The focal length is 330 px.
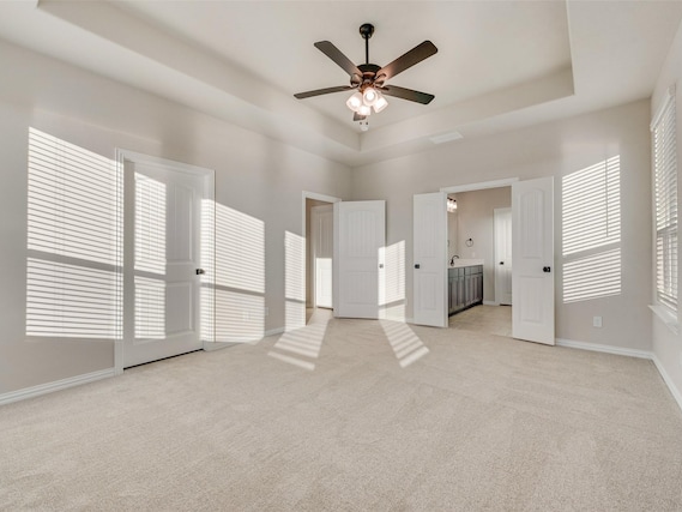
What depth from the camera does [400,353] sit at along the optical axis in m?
3.75

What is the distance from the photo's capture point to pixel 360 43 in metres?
3.05

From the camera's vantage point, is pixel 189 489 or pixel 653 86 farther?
pixel 653 86

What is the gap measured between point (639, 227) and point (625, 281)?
60 cm

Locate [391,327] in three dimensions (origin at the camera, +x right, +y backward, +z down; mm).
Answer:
(771, -5048, 1101)

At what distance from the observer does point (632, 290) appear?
3.59 metres

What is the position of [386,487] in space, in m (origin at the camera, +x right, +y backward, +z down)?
(0.22, -1.58, 1.11)

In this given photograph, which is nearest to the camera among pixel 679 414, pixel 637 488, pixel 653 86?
pixel 637 488

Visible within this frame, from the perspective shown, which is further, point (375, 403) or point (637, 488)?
point (375, 403)

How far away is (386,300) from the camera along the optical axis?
5.66 meters

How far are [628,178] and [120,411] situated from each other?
5271 millimetres

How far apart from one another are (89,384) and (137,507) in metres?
1.97

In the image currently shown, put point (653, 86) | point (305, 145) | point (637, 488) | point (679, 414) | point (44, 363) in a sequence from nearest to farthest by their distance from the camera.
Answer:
1. point (637, 488)
2. point (679, 414)
3. point (44, 363)
4. point (653, 86)
5. point (305, 145)

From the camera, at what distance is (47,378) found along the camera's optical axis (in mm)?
2726

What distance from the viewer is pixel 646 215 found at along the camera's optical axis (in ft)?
11.5

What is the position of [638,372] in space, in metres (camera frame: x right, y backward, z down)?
(2.77, -3.07, 1.08)

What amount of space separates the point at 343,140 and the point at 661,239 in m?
3.84

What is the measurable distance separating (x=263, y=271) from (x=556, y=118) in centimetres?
418

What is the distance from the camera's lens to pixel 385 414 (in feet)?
7.54

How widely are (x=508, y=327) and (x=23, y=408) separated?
555cm

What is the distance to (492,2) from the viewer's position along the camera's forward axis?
2.55 meters

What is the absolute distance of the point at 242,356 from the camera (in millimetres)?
3660
